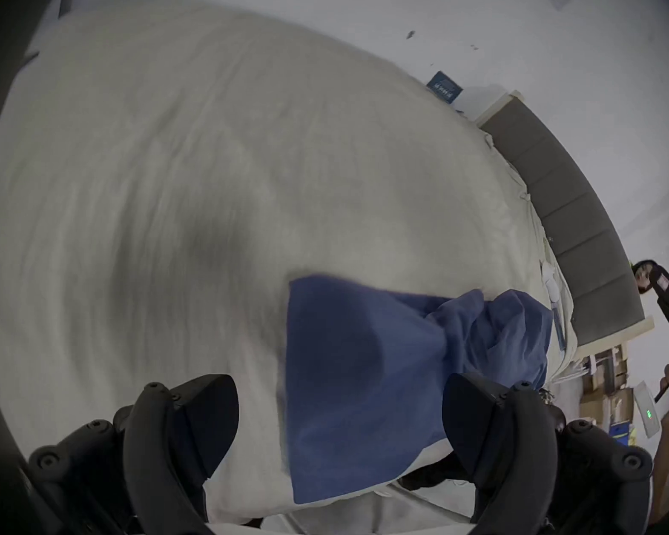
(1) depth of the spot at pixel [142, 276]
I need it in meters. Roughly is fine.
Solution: The range from the camera to the spot at pixel [142, 276] is 0.13 meters.
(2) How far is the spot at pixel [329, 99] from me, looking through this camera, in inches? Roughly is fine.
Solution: From the viewpoint of this photo, the spot at pixel [329, 99] is 13 inches away.
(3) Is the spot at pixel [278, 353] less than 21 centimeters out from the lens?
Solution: Yes
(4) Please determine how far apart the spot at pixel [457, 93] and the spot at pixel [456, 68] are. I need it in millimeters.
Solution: The spot at pixel [456, 68] lies at a distance from the spot at pixel [457, 93] of about 148 millimeters.
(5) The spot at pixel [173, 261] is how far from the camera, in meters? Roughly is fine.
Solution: The spot at pixel [173, 261] is at a depth of 0.14 meters.
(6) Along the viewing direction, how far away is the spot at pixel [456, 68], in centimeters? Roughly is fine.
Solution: The spot at pixel [456, 68] has a depth from the camera of 78 centimeters.
